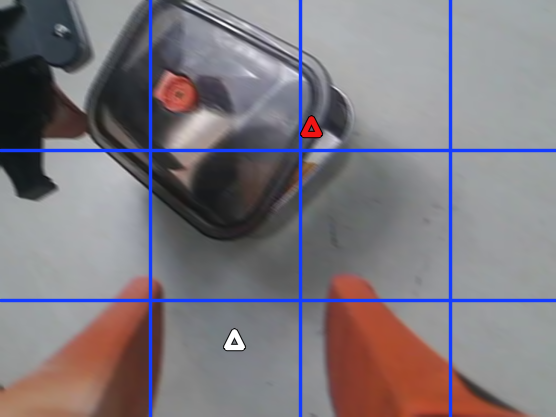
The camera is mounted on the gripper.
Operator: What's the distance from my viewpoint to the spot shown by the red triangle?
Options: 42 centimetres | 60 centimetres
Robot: 42 centimetres
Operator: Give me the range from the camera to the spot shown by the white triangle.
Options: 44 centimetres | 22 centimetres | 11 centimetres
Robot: 44 centimetres
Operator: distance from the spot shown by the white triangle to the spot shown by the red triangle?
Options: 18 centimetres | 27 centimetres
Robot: 18 centimetres
